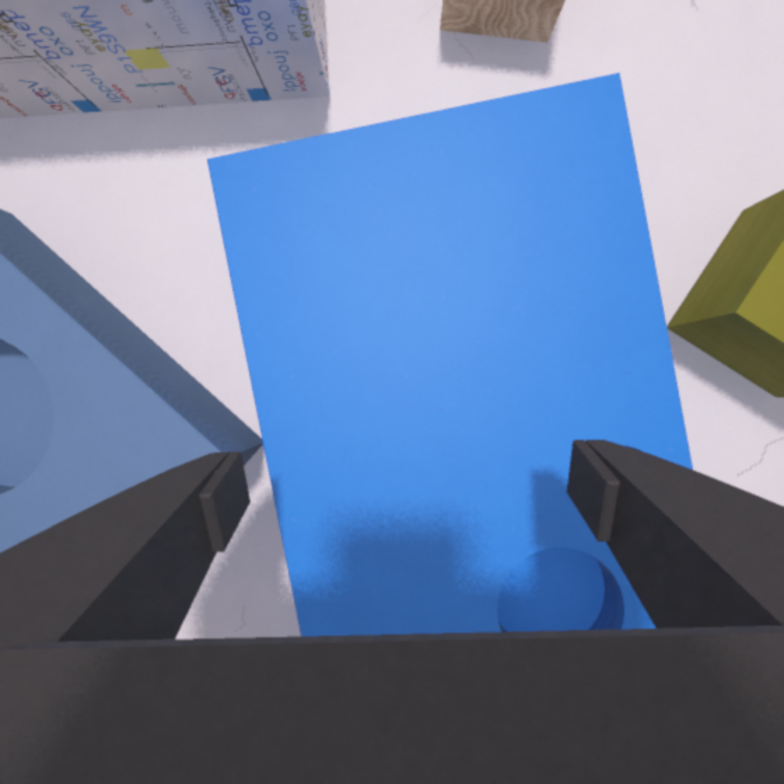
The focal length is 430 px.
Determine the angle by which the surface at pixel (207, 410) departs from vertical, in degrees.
0 deg
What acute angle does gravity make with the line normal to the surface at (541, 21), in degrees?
90 deg
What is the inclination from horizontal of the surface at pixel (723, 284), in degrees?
90 deg
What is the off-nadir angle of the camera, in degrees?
2 deg
